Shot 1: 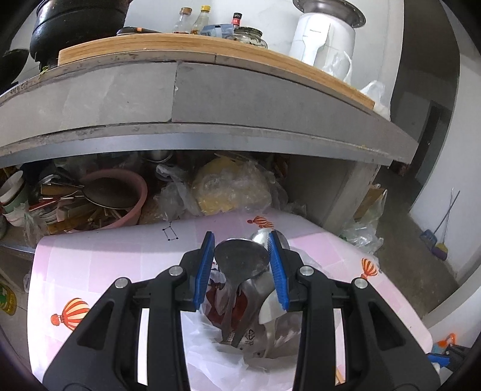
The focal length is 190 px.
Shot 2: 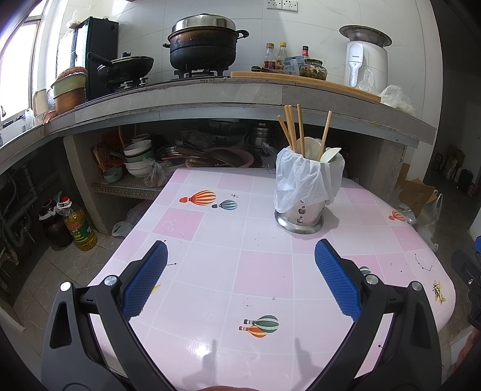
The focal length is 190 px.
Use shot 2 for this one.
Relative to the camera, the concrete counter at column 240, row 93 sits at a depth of 41.9 cm.
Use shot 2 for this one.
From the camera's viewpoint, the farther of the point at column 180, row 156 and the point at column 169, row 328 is the point at column 180, row 156.
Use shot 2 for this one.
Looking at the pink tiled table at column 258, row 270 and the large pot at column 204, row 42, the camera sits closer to the pink tiled table.
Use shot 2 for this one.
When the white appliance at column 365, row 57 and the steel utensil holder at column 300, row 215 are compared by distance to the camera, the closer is the steel utensil holder.
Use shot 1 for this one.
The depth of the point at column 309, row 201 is 51.7 cm.
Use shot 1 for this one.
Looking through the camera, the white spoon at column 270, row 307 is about 9.6 cm away.
